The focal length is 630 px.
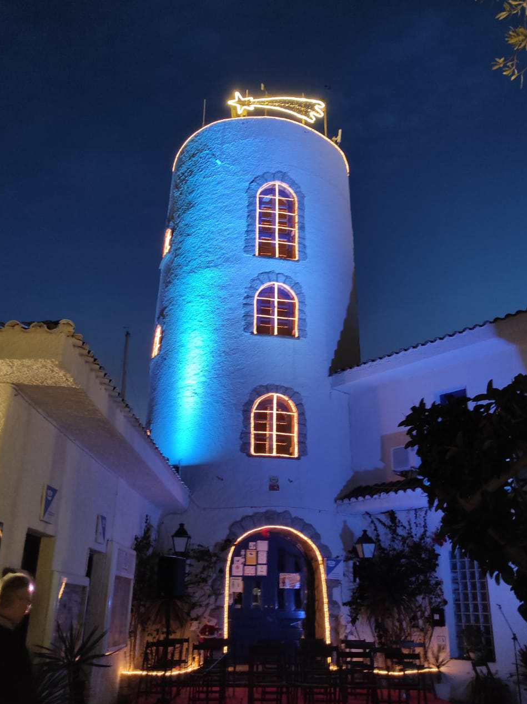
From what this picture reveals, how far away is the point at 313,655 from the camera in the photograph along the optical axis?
8679mm

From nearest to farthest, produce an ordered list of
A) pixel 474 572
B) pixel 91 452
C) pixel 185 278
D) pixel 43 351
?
pixel 43 351 < pixel 91 452 < pixel 474 572 < pixel 185 278

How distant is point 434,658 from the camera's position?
11139mm

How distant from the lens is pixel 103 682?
9.54 m

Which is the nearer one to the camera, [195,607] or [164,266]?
[195,607]

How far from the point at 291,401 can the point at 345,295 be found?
3.45 m

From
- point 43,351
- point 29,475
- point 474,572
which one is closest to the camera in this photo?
point 43,351

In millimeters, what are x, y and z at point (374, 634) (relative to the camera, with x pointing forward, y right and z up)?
(12117, 2136, -5460)

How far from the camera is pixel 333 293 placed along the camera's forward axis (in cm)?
1549

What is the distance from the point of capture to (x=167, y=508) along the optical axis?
43.6 feet

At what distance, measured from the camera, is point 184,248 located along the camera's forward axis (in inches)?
609

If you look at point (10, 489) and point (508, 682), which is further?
point (508, 682)

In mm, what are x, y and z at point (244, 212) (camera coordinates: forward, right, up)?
(15254, -453, 3363)

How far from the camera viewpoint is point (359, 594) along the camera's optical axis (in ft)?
40.3

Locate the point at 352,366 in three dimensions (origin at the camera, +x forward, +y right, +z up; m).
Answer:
(15.34, 2.18, -0.34)

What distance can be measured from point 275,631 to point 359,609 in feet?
5.64

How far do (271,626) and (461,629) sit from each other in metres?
3.67

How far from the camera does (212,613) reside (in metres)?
12.2

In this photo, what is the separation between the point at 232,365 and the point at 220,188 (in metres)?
4.69

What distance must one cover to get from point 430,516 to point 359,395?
345 centimetres

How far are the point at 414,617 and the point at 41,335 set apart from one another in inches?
349

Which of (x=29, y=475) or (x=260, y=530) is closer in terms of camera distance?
(x=29, y=475)

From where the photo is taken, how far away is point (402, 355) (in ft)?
42.3
